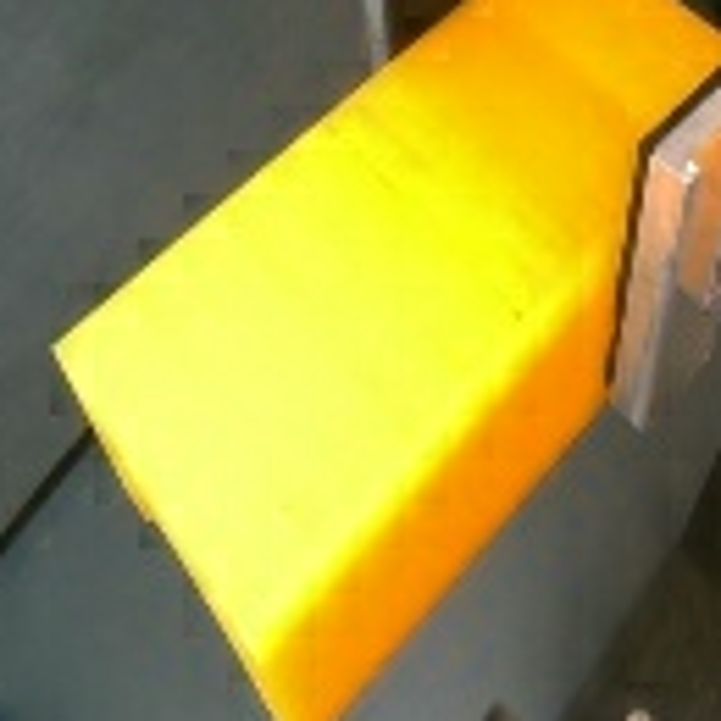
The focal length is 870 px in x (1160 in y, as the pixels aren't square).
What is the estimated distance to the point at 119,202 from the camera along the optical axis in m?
0.379

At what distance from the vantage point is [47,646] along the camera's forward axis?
1.201ft

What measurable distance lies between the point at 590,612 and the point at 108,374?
21.4cm

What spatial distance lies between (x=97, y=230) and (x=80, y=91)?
42 mm

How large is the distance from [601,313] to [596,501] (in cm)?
19.2

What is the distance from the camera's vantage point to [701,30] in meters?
0.142

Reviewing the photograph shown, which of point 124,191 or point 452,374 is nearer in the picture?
point 452,374

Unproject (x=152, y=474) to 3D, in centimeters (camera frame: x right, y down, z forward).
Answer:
(-2.6, 1.1, 11.5)

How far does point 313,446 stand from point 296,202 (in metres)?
0.034

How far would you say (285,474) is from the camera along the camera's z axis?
0.112m

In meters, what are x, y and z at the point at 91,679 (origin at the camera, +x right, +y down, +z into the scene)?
(-0.105, 0.095, 0.354)

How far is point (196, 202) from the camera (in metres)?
0.386

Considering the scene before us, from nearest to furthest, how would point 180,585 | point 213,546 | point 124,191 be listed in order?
point 213,546, point 180,585, point 124,191

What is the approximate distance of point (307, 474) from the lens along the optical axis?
0.112 m

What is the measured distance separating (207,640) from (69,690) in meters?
0.060

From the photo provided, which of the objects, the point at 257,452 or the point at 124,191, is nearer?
the point at 257,452

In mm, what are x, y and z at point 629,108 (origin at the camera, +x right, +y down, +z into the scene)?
(43, -30, 136)

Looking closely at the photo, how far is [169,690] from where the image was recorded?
34.0cm

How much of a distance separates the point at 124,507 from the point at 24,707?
0.070 m

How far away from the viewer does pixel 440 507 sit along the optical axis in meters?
0.116

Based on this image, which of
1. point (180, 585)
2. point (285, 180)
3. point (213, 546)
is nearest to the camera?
point (213, 546)

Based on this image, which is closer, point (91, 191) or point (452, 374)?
point (452, 374)

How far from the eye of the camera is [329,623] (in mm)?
109
